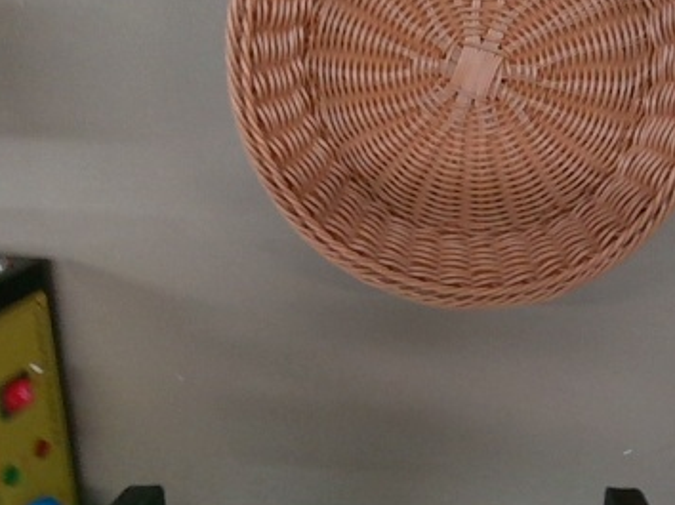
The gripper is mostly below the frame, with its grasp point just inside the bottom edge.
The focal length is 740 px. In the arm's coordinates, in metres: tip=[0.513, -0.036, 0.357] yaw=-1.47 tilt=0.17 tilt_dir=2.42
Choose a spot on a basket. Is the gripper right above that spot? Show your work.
Basket: pixel (477, 40)
Going straight down, the gripper lands at: (487, 198)
Offset right in the picture ≈ -0.007 m
Offset up in the picture ≈ 0.100 m
Picture right, in the arm's axes = (cos(yaw), sin(yaw)) = (cos(-1.47), sin(-1.47)) = (0.101, -0.995)
Picture up, in the arm's axes = (-sin(yaw), cos(yaw)) = (0.995, 0.101)
Move = offset right * picture right + offset up * picture up = -0.007 * (0.101, -0.995) + 0.100 * (0.995, 0.101) = (0.099, 0.017) m
Goal = tip + move = (0.513, -0.036) + (0.099, 0.017) = (0.612, -0.019) m
Distance to move = sqrt(0.099^2 + 0.017^2) = 0.100 m
Lined up (within 0.02 m)? 0.100 >= 0.02, so no
